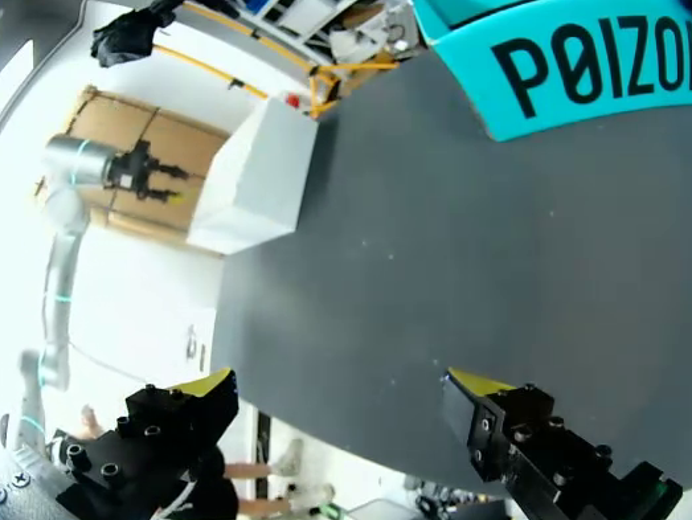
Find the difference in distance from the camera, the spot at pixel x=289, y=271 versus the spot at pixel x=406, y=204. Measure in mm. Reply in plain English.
Roughly 164 mm farther from the camera.

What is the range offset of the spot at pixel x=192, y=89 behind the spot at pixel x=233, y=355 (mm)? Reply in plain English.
Around 919 mm, I think.

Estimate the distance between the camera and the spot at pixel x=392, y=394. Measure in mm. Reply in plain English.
Depth: 294 mm.

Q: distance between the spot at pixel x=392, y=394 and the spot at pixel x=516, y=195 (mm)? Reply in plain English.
They're about 262 mm apart.

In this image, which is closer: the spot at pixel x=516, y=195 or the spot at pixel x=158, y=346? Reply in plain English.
The spot at pixel x=516, y=195 is closer to the camera.

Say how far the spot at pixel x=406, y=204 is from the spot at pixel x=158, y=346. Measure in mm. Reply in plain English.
Looks like 1553 mm.

